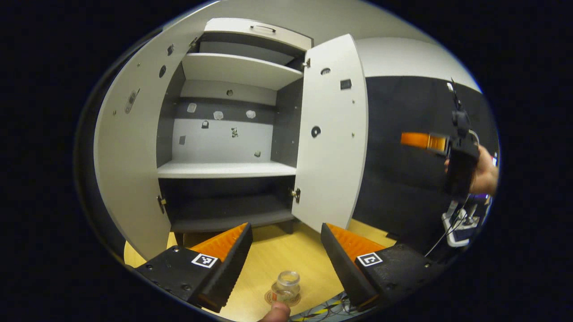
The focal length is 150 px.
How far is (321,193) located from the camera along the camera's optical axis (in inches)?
15.70

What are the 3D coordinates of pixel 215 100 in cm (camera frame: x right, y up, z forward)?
(-31.9, 32.7, 54.3)

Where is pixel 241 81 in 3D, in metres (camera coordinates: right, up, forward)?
(-0.210, 0.445, 0.556)

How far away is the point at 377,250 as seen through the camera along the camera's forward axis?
0.074 metres

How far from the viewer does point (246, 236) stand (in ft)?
0.404

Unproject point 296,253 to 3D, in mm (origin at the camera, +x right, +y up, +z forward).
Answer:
(38, -373, 420)

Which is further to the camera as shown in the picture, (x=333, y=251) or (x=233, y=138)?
(x=233, y=138)

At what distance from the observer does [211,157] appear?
58.8 cm

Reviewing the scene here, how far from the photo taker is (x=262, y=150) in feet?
2.348

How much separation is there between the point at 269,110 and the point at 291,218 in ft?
1.932

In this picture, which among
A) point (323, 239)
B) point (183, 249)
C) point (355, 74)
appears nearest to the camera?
point (183, 249)

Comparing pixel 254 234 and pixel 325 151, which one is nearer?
pixel 325 151

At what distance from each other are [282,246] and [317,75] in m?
0.719

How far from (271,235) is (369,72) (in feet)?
5.821

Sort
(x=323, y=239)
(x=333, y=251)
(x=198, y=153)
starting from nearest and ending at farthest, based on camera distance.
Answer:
(x=333, y=251)
(x=323, y=239)
(x=198, y=153)

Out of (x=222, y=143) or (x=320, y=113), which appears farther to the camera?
(x=222, y=143)

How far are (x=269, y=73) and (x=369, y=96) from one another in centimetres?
102.8

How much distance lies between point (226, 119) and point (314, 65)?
0.461 m

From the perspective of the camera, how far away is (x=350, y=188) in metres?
0.313

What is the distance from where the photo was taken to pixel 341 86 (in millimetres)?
320

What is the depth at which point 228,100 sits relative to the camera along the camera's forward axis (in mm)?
575

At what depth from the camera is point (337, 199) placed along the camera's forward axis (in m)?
0.345

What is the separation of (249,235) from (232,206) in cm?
45.6
